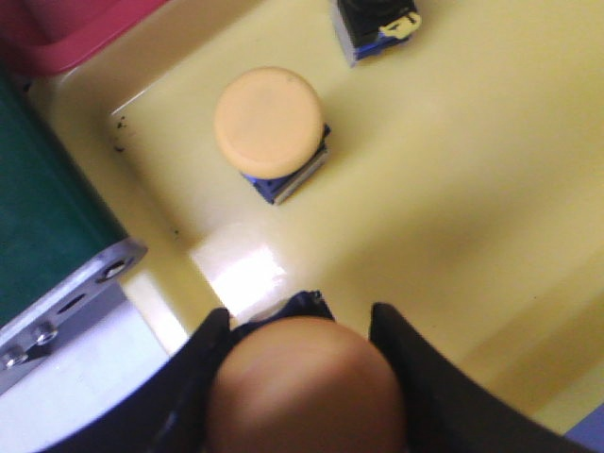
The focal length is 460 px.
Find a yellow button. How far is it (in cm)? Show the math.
Location: (269, 117)
Edges: (230, 161), (308, 83)
Apparent size = √((308 − 230)² + (161 − 83)²) = 110 px
True size ≈ 3.8 cm
Depth = focal length × true size / apparent size = 460 × 3.8 / 110 = 15.9 cm
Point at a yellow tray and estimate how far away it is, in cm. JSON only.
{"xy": [454, 207], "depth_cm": 22.9}
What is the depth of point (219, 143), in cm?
15.7
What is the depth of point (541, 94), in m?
0.232
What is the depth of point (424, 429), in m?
0.073
